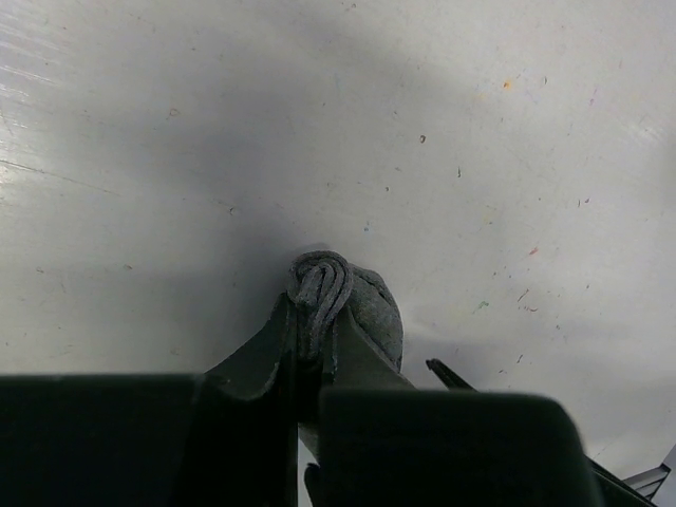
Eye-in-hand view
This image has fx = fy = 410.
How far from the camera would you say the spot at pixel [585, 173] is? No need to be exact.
Around 210 mm
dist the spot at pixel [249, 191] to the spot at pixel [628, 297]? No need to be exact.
Around 289 mm
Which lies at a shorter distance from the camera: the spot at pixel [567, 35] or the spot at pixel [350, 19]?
The spot at pixel [350, 19]
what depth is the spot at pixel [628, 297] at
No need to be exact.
Around 292 mm
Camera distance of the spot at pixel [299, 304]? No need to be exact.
Around 132 mm
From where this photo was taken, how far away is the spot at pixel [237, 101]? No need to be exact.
Around 120 mm
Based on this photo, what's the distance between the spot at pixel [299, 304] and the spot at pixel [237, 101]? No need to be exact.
Around 64 mm
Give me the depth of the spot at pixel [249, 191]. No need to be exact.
Around 133 mm
